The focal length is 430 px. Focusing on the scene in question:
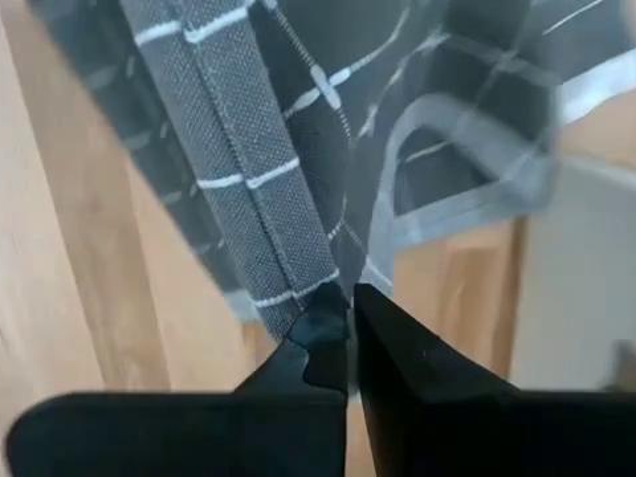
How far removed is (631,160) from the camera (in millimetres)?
246

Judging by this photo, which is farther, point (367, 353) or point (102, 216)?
point (102, 216)

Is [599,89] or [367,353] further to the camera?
[599,89]

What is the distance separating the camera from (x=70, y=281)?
25.0cm

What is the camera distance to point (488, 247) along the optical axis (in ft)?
0.870

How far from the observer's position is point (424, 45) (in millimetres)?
214

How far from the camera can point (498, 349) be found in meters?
0.299

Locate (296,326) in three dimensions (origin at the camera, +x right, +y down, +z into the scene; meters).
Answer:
(-0.004, 0.017, 0.082)

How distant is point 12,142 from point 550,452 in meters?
0.260

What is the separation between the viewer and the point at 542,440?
0.037 meters

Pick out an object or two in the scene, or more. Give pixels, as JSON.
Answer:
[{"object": "towel", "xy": [269, 172]}]

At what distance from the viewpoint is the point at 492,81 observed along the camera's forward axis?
21.9cm

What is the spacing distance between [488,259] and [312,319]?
0.212 m

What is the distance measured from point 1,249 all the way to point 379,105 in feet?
0.736

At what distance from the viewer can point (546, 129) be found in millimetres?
227

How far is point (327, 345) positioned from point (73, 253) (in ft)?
0.731

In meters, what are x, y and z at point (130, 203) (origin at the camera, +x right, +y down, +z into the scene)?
(-0.104, -0.019, 0.234)

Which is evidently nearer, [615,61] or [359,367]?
[359,367]
